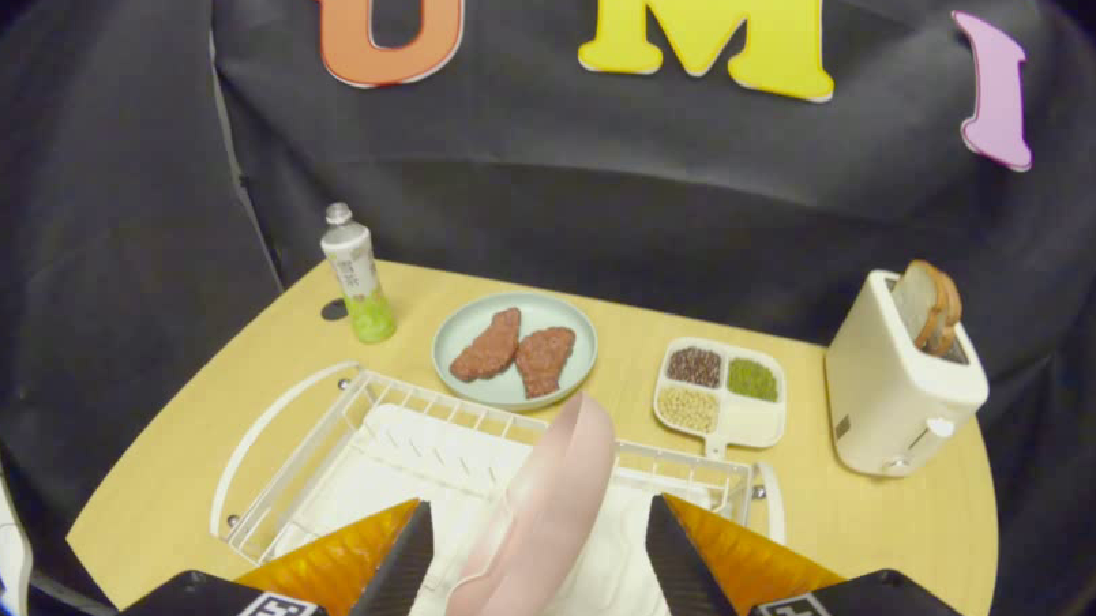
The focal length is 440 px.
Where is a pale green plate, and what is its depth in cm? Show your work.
Position in the image: (465, 333)
Opposite edges: (432, 351), (599, 351)
Apparent size = 599 - 432 = 167 px
Actual size ≈ 21.0 cm
Distance from the camera = focal length * actual size / apparent size = 440 * 21.0 / 167 = 55.3 cm
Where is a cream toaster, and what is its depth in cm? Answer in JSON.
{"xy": [894, 394], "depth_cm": 31.8}
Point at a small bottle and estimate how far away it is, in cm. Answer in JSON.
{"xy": [356, 271], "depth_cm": 49.0}
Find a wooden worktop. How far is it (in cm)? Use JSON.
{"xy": [888, 517], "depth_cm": 33.8}
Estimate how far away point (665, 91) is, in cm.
44.9
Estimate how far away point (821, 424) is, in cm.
45.9
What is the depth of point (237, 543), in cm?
28.6
